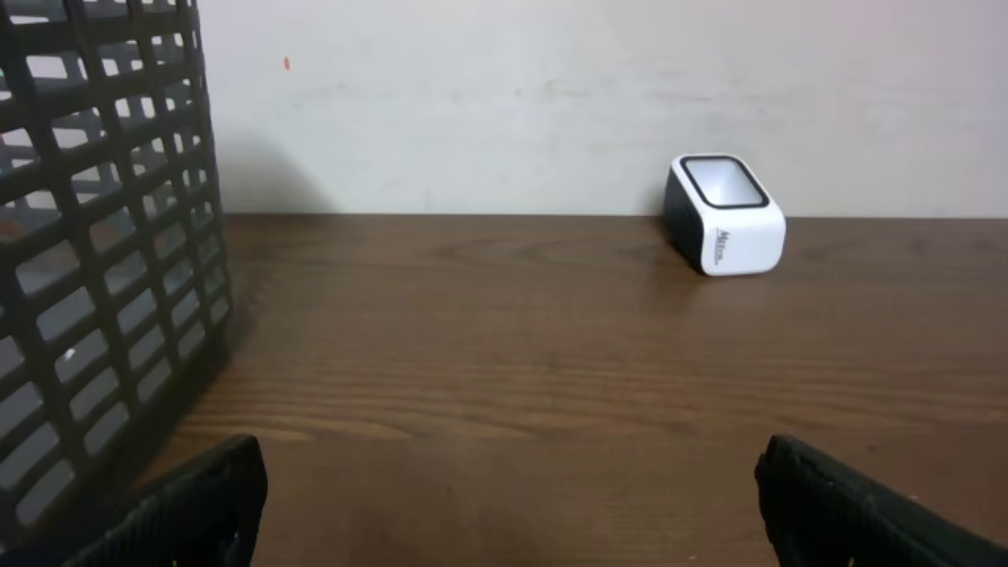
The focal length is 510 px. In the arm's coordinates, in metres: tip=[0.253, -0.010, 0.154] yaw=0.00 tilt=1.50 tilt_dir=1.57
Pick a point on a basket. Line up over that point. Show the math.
Basket: at (114, 266)
Where the gripper would land: below the picture
Gap right in the picture ≈ -0.189 m
Gap up in the picture ≈ 0.149 m
Picture right, in the arm's axes = (cos(yaw), sin(yaw)) = (cos(0.00), sin(0.00)) = (1.000, 0.000)
Picture up, in the arm's axes = (-sin(yaw), cos(yaw)) = (0.000, 1.000)
Move = gap right · picture right + gap up · picture up = -0.189 · (1.000, 0.000) + 0.149 · (0.000, 1.000) = (-0.189, 0.149) m
Goal = tip + move = (0.253, -0.010) + (-0.189, 0.149) = (0.064, 0.139) m
Length of the move = √((-0.189)² + 0.149²) = 0.241 m
Already lined up (within 0.02 m)? 0.241 ≥ 0.02, so no
